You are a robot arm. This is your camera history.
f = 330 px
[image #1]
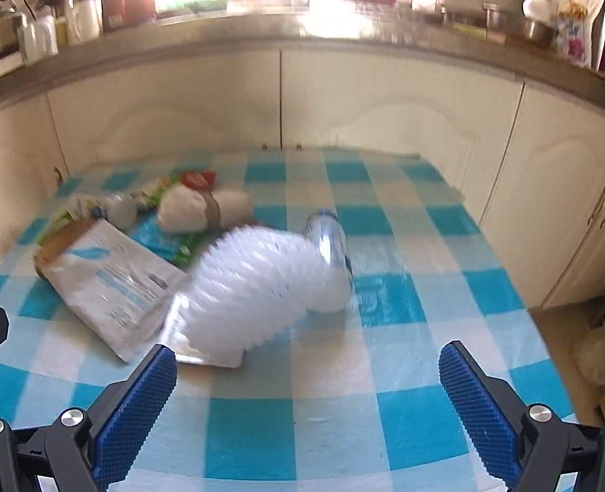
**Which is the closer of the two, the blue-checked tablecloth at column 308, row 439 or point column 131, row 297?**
blue-checked tablecloth at column 308, row 439

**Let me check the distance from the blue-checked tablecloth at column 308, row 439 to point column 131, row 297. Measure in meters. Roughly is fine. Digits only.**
0.17

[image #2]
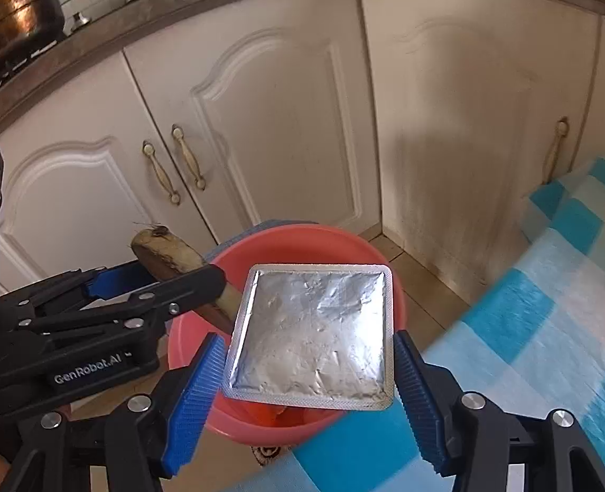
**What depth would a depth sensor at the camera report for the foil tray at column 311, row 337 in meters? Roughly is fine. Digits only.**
0.12

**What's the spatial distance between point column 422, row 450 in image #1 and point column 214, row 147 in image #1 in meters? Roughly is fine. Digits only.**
0.48

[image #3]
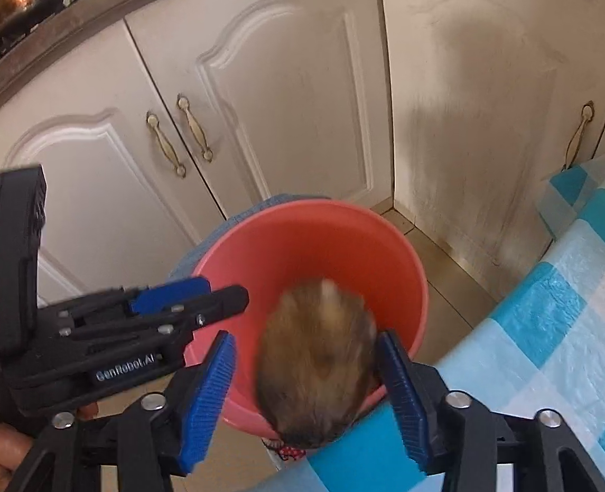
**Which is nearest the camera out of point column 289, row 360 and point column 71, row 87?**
point column 289, row 360

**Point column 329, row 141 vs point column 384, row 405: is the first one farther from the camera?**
Yes.

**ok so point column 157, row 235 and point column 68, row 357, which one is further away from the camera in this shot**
point column 157, row 235

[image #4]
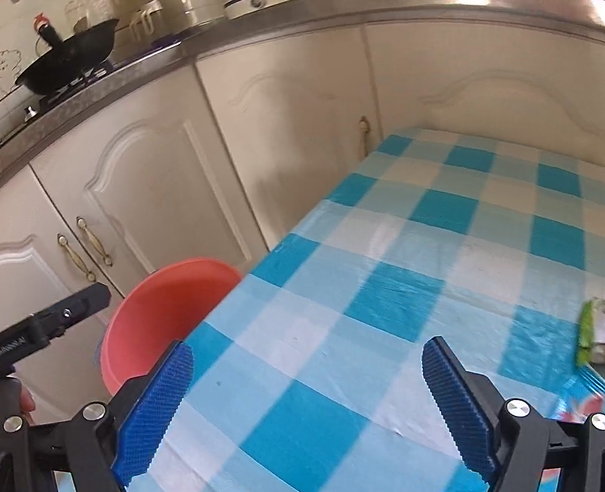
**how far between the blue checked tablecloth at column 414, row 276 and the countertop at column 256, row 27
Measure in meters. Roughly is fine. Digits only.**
0.47

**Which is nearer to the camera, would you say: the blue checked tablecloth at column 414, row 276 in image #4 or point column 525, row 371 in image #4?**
point column 525, row 371 in image #4

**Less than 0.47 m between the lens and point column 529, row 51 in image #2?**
Yes.

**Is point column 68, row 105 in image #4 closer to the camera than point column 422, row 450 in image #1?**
No.

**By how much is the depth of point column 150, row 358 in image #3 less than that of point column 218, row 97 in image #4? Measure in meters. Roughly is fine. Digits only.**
0.54

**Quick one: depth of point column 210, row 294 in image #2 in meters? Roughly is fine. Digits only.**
0.16

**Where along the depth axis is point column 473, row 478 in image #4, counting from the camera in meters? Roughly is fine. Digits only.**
0.12

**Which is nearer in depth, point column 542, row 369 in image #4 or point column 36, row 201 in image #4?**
point column 542, row 369 in image #4

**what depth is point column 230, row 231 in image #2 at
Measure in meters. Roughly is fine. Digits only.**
0.64

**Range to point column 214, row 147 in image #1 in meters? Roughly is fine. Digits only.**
0.48

